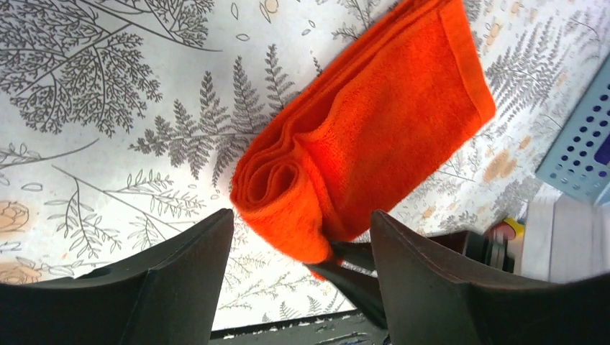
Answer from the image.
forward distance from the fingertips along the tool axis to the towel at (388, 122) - 9.0 cm
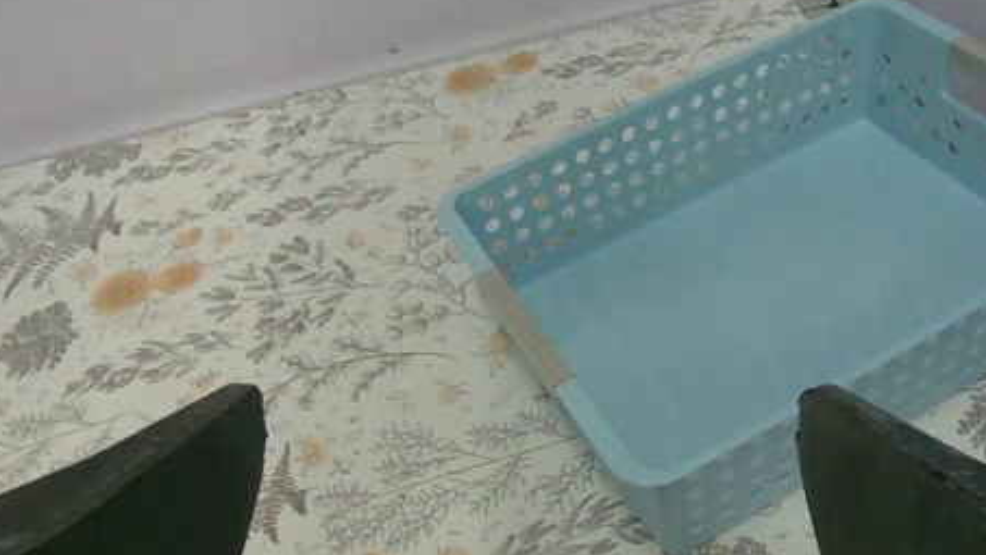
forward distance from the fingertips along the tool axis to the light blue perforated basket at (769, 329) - 22.1 cm
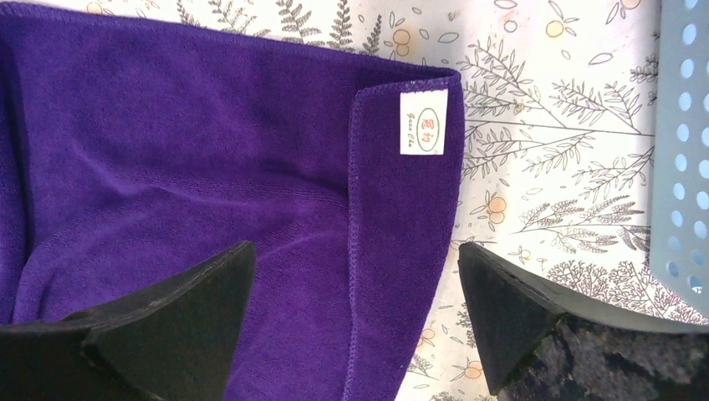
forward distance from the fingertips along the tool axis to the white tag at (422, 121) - 7.2 cm
